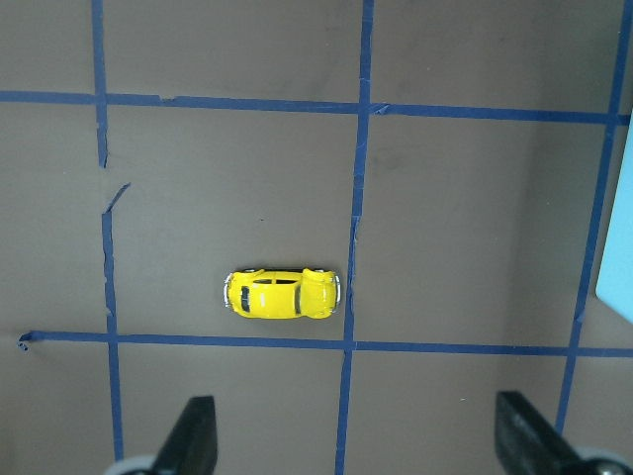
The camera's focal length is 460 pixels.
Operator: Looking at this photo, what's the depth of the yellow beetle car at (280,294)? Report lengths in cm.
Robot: About 42.9cm from the camera.
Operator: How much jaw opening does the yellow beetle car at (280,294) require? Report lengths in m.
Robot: Probably around 0.047m.
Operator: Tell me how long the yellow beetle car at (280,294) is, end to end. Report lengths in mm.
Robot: 115mm or so.
